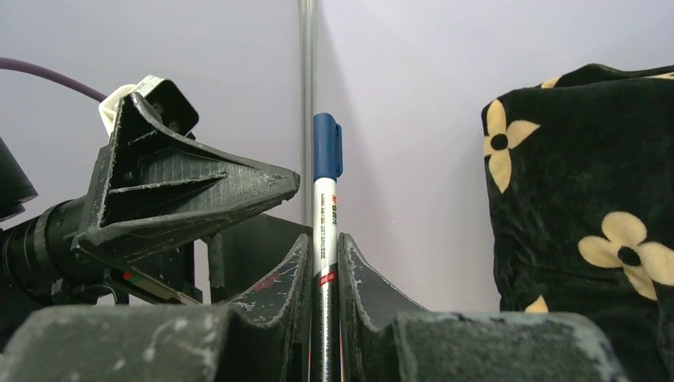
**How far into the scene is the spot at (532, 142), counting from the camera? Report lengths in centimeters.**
52.0 cm.

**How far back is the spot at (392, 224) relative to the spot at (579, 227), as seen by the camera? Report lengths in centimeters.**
41.6 cm.

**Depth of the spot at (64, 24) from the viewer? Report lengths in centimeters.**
52.1 cm.

